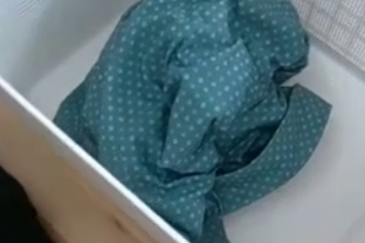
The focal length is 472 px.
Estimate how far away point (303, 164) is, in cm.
41.3
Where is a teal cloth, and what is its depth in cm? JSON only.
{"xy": [191, 91], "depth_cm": 33.3}
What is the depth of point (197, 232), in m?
0.379
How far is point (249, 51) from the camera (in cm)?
37.6
